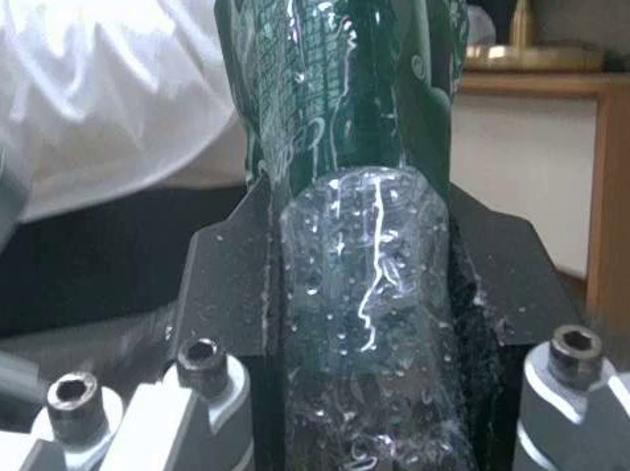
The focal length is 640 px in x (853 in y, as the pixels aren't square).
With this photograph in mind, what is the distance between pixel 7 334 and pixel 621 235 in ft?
2.221

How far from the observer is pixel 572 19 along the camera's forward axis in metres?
0.931

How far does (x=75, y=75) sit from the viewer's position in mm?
661

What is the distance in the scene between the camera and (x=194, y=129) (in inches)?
28.10

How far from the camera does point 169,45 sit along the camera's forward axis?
683 mm

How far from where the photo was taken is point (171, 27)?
0.679 m

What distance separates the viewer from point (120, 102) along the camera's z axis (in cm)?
68.3

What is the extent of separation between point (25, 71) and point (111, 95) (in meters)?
0.087

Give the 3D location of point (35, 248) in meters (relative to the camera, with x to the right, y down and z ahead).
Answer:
(-0.321, 0.011, 0.725)

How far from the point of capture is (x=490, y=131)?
0.688m

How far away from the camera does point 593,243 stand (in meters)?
0.641

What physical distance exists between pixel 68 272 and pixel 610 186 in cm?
59.8

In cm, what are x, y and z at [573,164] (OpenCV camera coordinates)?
(25.1, -5.2, 62.6)

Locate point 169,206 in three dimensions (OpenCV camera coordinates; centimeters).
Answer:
(-18.1, -2.7, 79.3)

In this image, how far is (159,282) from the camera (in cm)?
81.2
